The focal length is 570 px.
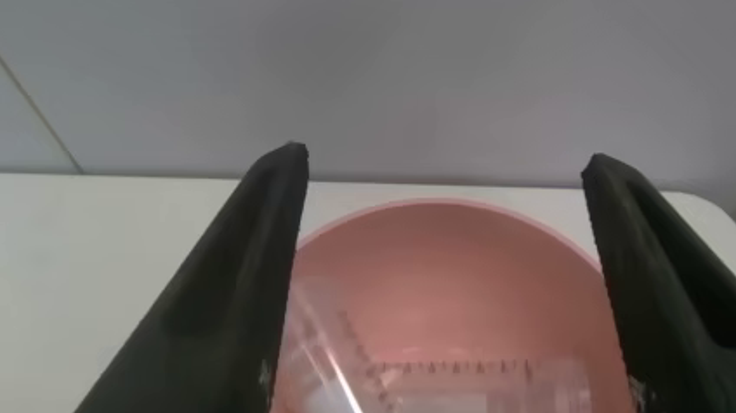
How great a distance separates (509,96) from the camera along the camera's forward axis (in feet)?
0.892

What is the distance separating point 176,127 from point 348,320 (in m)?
0.151

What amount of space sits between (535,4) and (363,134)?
4.42 inches

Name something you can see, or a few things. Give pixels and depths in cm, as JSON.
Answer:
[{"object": "bowl", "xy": [448, 290], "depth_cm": 24.5}]

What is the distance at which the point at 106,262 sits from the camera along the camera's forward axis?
1.020 ft

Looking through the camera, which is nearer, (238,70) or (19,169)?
(238,70)

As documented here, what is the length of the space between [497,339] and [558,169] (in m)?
0.115

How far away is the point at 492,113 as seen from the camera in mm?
282

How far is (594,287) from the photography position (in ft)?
0.684

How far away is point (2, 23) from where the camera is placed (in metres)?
0.266

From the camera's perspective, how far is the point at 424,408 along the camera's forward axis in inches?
9.34

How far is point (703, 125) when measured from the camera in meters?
0.275

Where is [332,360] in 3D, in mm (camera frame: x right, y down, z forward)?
(-14, 62, 230)

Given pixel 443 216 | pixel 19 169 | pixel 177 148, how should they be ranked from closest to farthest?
pixel 443 216
pixel 177 148
pixel 19 169

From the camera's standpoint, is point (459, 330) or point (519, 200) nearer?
point (459, 330)

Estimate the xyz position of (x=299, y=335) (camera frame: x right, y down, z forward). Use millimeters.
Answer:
(-26, 51, 225)

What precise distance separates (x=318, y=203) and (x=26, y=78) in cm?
16.2

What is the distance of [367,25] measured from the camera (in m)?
0.247
